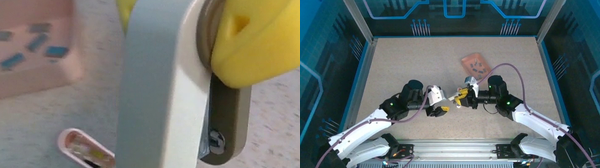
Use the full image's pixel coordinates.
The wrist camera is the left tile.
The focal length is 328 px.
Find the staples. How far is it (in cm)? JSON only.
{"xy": [12, 61], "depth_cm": 39.2}
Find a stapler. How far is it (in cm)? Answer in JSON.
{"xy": [155, 98], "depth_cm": 8.7}
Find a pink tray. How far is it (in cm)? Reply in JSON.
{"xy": [12, 91], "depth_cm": 35.9}
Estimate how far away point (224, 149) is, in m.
0.113
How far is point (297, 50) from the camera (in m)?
0.086
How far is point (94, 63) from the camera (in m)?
0.388
